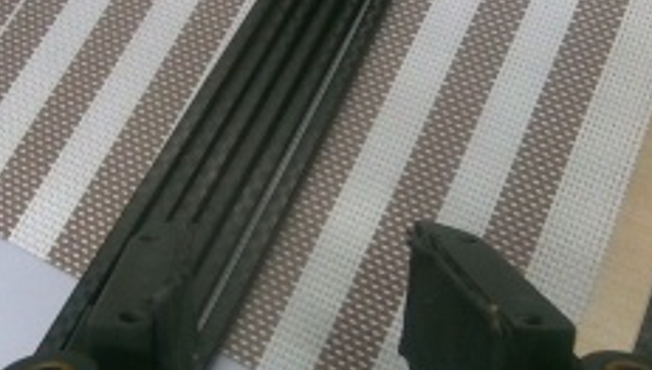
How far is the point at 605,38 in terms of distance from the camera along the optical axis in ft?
0.56

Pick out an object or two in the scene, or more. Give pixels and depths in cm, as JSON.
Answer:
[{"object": "black chopsticks", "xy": [269, 153], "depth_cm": 14.8}]

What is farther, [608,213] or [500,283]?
[608,213]

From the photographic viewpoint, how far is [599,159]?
15.8cm

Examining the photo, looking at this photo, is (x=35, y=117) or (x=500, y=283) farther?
(x=35, y=117)

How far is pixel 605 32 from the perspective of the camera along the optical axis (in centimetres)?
17.1

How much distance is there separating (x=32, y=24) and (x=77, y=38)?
0.047 feet

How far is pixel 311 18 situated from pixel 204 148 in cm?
4.5

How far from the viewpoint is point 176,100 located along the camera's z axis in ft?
0.51

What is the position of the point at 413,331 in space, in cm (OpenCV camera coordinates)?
(1.3, 2.3, 9.7)

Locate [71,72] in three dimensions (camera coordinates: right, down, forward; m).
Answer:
(-0.068, -0.030, 0.158)

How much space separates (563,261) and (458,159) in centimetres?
3.3

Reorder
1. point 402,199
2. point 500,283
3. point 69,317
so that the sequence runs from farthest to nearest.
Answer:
point 402,199
point 69,317
point 500,283

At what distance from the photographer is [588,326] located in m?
0.16

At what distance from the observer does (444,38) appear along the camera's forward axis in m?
0.17

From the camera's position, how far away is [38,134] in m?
0.15

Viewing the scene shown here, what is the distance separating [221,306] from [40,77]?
0.08 m

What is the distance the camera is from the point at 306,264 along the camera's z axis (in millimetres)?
143
